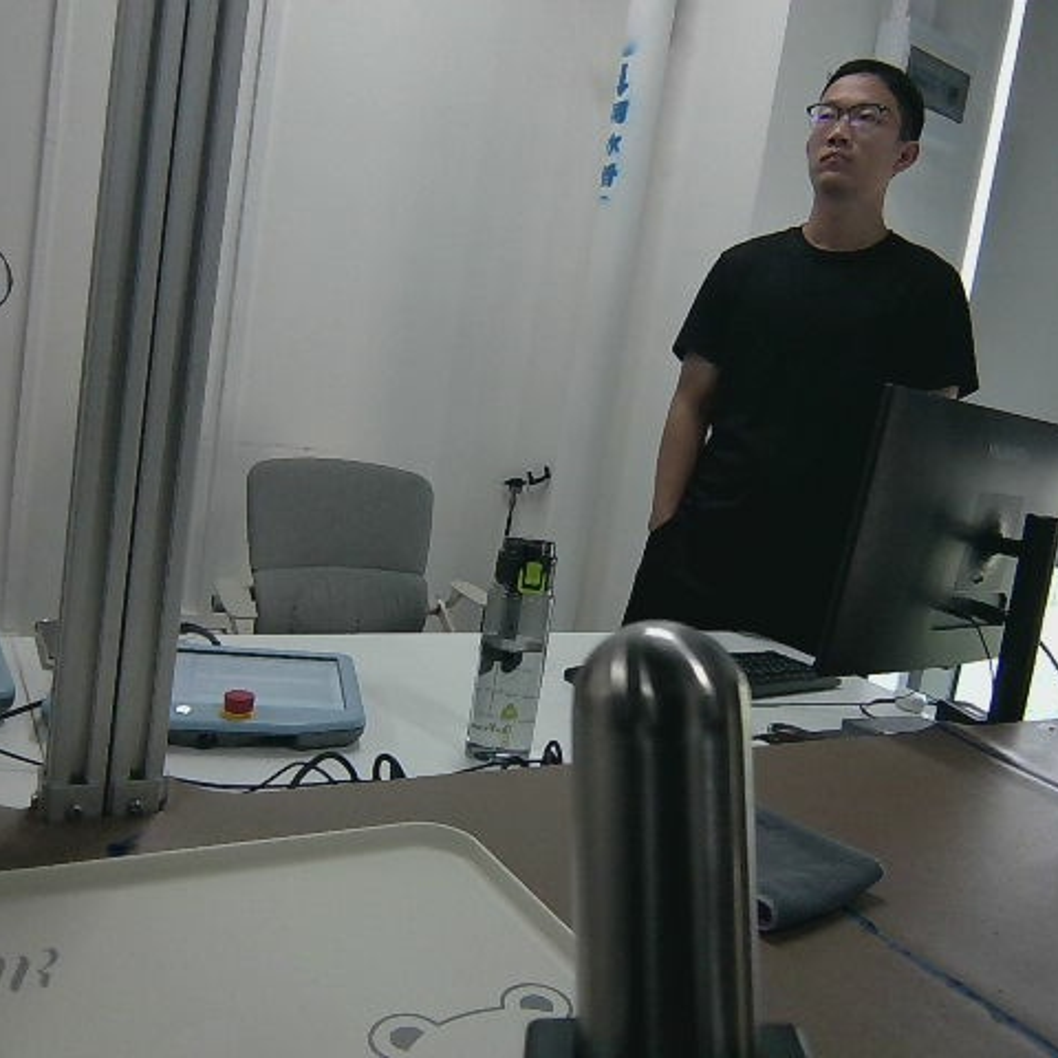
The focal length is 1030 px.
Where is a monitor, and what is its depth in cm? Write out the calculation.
Location: (937, 585)
Edge pixels: (920, 668), (984, 407)
Span in pixels = √((984 - 920)² + (668 - 407)²) = 269 px
Physical span ≈ 31.6 cm
Distance from the camera = focal length · physical span / span in pixels = 1030 · 31.6 / 269 = 121.0 cm
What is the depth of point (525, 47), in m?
2.674
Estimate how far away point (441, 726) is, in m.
1.144
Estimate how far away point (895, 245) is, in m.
1.760
